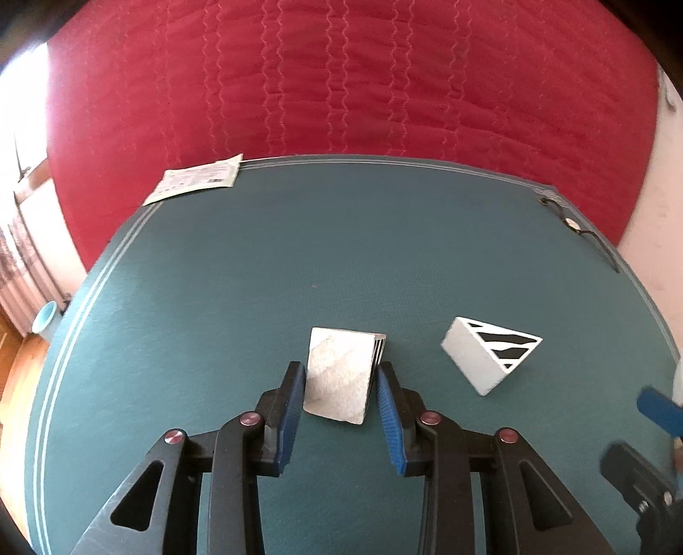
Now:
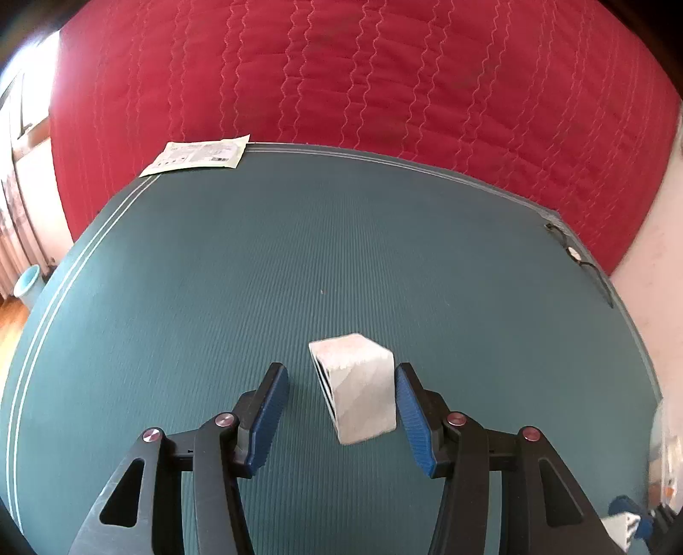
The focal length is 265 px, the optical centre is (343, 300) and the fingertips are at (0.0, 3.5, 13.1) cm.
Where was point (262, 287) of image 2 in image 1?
[264, 291]
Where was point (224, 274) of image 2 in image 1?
[230, 284]
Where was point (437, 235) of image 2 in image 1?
[428, 224]
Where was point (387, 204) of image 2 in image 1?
[377, 202]
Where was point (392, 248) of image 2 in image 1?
[383, 242]
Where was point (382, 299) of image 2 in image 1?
[377, 289]
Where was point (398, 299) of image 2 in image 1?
[393, 287]
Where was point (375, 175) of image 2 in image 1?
[364, 175]
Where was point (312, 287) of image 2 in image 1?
[311, 285]
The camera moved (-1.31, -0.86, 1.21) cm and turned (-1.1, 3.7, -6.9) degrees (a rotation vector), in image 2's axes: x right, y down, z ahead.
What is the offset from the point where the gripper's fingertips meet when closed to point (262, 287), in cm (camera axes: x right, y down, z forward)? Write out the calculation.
Match in image 1: (264, 291)
Lens distortion: small
Without the rotation = (264, 291) rotated by (1.1, -3.7, 6.9) degrees = (247, 275)
Parallax in x = 247 - 262 = -15 px
Pixels from centre = 247 - 343 = -96 px
Depth = (focal length * move right - pixels from centre * move ahead) / parallax = (265 * (-1.31) - (-96) * 1.21) / (-15) = (-347.15 - (-116.16)) / (-15) = -230.99 / (-15) = 15.4 cm
Right of the camera ≈ -4.9 cm
Down from the camera ≈ -0.8 cm
Offset = (right, down, depth) - fingertips = (-4.9, -0.8, 15.4) - (0.0, 3.5, 13.1) = (-4.9, -4.3, 2.3) cm
If I closed now, would that point be between the fingertips? no
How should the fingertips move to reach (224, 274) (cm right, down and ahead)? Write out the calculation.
Match in image 1: (230, 284)
Lens distortion: small
Without the rotation = (230, 284) rotated by (1.1, -3.7, 6.9) degrees = (212, 263)
Parallax in x = 212 - 224 = -12 px
Pixels from centre = 212 - 343 = -131 px
Depth = (focal length * move right - pixels from centre * move ahead) / parallax = (265 * (-1.31) - (-131) * 1.21) / (-12) = (-347.15 - (-158.51)) / (-12) = -188.64 / (-12) = 15.7 cm
Right of the camera ≈ -7.6 cm
Down from the camera ≈ -1.6 cm
Offset = (right, down, depth) - fingertips = (-7.6, -1.6, 15.7) - (0.0, 3.5, 13.1) = (-7.6, -5.1, 2.6) cm
If I closed now, would that point be between the fingertips? no
